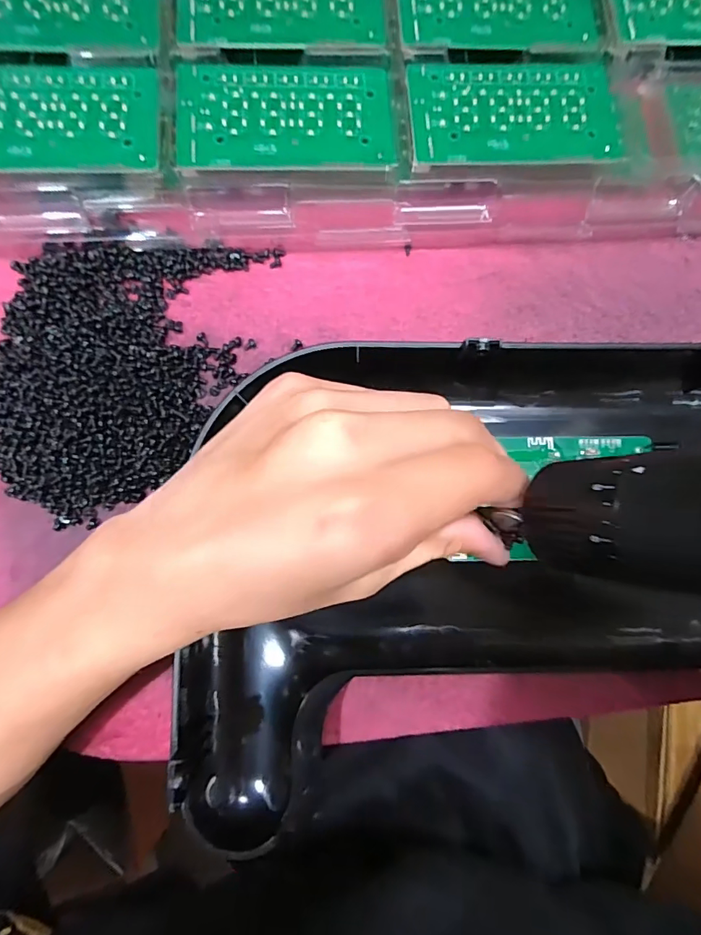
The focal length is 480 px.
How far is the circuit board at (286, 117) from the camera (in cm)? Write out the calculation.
Opposite edges: (175, 117), (393, 117)
Physical size: about 10.9 cm
Size in pixels = 393 - 175 = 218 px
Distance from the camera = focal length * physical size / size in pixels = 480 * 10.9 / 218 = 24.0 cm
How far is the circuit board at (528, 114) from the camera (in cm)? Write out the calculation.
Opposite edges: (410, 114), (619, 114)
Physical size: about 10.7 cm
Size in pixels = 619 - 410 = 209 px
Distance from the camera = focal length * physical size / size in pixels = 480 * 10.7 / 209 = 24.6 cm
